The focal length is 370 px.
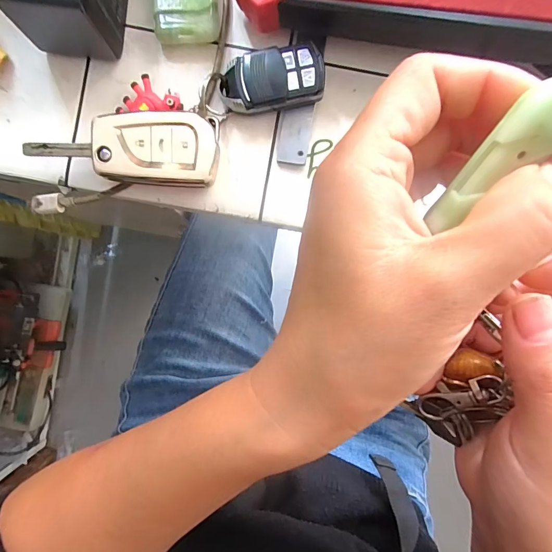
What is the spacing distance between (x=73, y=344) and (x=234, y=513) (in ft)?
2.78

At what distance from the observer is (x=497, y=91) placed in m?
0.10

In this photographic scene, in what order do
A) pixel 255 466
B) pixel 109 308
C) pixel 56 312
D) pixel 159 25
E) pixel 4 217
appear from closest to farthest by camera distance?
1. pixel 255 466
2. pixel 159 25
3. pixel 4 217
4. pixel 56 312
5. pixel 109 308

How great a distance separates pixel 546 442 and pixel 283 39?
0.24m

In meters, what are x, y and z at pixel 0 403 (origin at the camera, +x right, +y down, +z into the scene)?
(-0.600, 0.279, 0.802)

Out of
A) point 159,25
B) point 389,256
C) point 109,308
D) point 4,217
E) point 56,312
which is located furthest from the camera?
point 109,308

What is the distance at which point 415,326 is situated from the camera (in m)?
0.09

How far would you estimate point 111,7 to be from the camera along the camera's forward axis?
0.20m

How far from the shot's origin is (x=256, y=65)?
8.20 inches

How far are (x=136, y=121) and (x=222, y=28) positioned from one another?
0.08 m

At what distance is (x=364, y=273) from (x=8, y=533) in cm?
19.0

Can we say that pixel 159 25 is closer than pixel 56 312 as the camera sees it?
Yes

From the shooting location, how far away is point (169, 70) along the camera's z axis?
0.22 metres

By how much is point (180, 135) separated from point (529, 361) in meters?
0.19

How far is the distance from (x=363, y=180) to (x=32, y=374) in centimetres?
97.5

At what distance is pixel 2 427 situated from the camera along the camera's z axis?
0.82 metres

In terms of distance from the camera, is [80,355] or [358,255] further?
[80,355]

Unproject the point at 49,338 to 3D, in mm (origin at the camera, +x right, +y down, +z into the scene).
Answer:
(-527, 146, 854)

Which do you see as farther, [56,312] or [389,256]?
[56,312]

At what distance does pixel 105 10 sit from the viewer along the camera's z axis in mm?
194

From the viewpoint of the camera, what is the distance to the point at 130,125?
19.8 cm

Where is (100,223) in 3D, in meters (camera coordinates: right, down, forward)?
(-0.425, -0.126, 0.889)

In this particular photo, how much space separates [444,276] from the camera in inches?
3.43
